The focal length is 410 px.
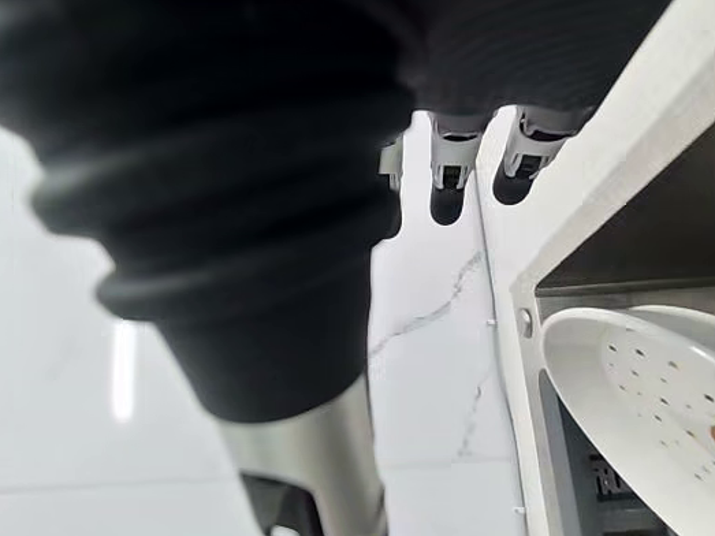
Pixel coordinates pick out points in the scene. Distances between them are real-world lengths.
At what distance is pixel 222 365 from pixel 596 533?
0.35 metres

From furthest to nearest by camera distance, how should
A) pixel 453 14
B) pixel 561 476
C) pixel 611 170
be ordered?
pixel 561 476, pixel 611 170, pixel 453 14

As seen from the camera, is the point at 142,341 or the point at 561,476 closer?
the point at 561,476

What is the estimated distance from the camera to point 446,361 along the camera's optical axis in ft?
1.61

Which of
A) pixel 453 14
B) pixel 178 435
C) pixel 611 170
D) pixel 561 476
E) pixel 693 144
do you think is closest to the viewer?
pixel 453 14

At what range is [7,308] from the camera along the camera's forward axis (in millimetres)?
503

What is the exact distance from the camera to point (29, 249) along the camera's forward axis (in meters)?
0.52

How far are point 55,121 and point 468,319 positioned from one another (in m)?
0.49

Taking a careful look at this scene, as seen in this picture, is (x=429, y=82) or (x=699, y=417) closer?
(x=429, y=82)

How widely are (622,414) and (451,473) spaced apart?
259 millimetres

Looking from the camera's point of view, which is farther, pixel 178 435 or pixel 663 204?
pixel 178 435

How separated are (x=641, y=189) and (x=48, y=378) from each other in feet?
1.97

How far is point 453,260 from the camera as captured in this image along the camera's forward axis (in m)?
0.52

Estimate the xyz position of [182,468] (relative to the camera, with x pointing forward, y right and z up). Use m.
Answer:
(0.455, -0.198, -0.227)

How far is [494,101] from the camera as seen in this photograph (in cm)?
8.4

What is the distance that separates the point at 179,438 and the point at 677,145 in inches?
19.97

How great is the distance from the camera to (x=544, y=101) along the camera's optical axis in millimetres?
84

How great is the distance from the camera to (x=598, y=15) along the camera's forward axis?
0.06m

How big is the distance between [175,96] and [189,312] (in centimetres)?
2.7

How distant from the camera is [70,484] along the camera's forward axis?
0.45 meters

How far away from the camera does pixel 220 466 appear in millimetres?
456

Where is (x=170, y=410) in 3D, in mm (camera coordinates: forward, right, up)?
(472, -219, -167)

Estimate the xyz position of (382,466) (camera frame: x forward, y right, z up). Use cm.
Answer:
(46.5, 2.8, -22.9)
